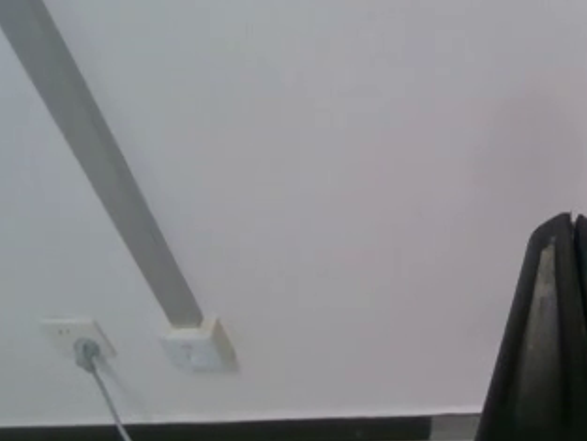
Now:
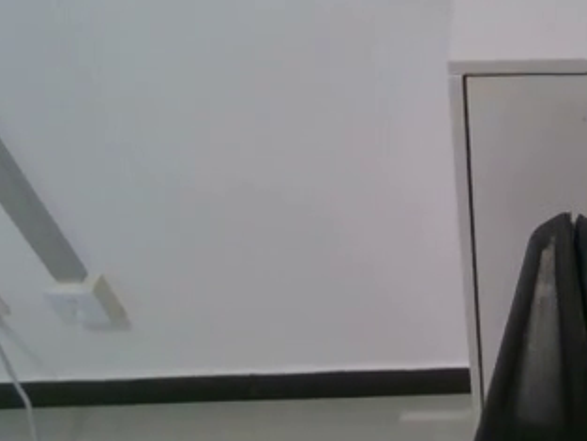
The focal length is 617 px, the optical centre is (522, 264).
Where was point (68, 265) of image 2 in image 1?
[185, 310]
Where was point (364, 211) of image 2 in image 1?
[512, 254]
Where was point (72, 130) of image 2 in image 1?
[213, 172]
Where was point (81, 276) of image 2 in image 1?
[197, 321]
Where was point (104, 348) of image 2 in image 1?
[210, 391]
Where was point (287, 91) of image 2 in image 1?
[453, 130]
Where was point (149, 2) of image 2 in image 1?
[318, 37]
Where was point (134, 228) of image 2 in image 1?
[262, 271]
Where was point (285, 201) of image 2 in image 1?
[429, 244]
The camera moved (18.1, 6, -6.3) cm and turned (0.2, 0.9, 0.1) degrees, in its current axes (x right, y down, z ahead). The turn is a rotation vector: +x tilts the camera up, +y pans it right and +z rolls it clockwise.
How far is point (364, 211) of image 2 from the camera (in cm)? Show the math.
Match in image 1: (512, 254)
Lens distortion: small
With the camera's turn undone = (512, 254) rotated by (-0.2, -0.9, -0.1) degrees = (502, 256)
Shift in x = 502 - 364 = 138 px
Pixels from centre = 502 - 522 = -20 px
Depth = (focal length * move right - pixels from centre * move ahead) / shift = (617 * 18.1 - (-20) * (-6.3)) / 138 = (11167.7 - 126) / 138 = 11041.7 / 138 = 80.0 cm
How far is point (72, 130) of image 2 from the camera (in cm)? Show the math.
Match in image 1: (213, 172)
Lens distortion: small
With the camera's turn undone = (213, 172) rotated by (-0.2, -0.9, -0.1) degrees = (201, 174)
Shift in x = 201 - 72 = 129 px
Pixels from centre = 201 - 522 = -321 px
Depth = (focal length * move right - pixels from centre * move ahead) / shift = (617 * 18.1 - (-321) * (-6.3)) / 129 = (11167.7 - 2022.3) / 129 = 9145.4 / 129 = 70.9 cm
